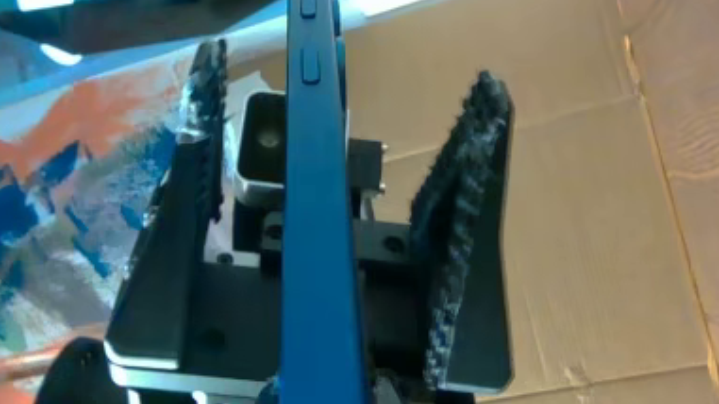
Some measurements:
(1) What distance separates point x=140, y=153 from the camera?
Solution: Roughly 999 mm.
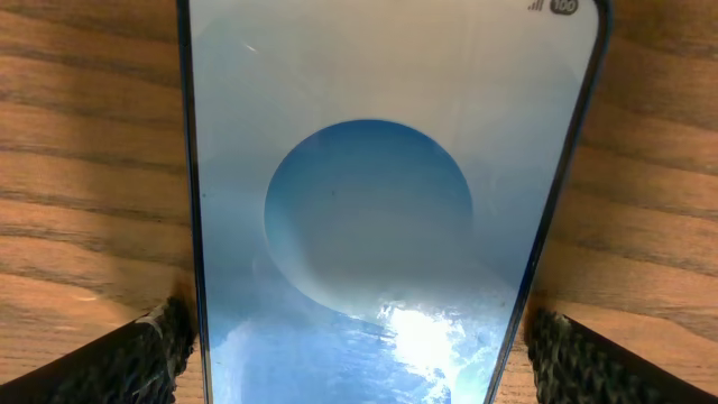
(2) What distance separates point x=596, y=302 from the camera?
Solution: Roughly 94 mm.
